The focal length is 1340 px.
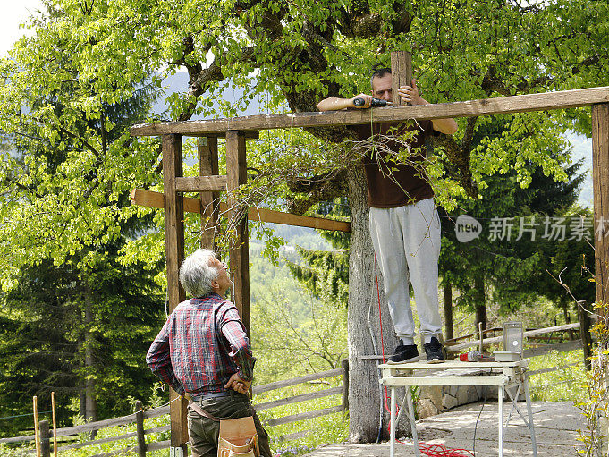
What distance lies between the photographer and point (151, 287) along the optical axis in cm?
3679

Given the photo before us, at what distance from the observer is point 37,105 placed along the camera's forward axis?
112ft

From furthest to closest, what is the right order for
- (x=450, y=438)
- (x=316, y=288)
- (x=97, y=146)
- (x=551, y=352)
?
(x=316, y=288) > (x=551, y=352) > (x=97, y=146) > (x=450, y=438)

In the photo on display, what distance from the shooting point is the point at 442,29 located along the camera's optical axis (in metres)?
14.3

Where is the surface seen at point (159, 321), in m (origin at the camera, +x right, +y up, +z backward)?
(-3.99, -2.56, -36.94)

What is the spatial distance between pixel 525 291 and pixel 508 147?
10.0 m

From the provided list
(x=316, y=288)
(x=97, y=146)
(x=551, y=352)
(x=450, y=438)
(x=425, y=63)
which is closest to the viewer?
(x=450, y=438)

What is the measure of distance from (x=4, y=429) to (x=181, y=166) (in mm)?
31602

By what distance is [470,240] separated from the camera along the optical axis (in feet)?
99.2

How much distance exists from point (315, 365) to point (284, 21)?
24382 mm

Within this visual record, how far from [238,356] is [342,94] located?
8.50 meters

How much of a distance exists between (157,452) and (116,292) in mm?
12679

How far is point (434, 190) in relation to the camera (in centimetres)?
833

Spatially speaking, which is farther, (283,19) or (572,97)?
(283,19)

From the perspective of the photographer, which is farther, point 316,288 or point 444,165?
point 316,288

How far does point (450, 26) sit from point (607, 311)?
744 centimetres

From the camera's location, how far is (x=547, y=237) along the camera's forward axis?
30.9 meters

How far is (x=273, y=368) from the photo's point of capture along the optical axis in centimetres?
4081

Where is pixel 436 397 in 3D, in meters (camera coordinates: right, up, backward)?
(1.73, -2.20, -17.51)

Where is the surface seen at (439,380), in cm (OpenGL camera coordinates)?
(67, -76, -670)

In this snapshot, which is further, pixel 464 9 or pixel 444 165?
pixel 444 165

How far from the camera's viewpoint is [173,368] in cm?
635

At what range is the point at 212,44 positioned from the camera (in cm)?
1454
